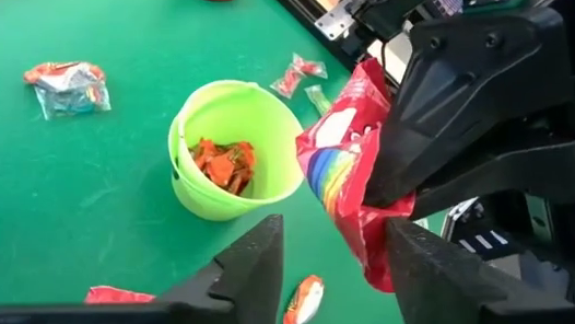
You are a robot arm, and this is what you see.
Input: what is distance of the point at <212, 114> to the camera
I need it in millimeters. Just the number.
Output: 430
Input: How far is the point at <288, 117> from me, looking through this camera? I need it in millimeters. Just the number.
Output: 425
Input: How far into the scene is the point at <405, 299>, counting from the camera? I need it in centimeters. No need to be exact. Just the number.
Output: 9
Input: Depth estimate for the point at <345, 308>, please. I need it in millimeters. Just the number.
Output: 476
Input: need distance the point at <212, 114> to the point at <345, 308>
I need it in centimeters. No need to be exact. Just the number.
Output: 31
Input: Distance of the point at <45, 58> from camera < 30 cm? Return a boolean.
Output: false
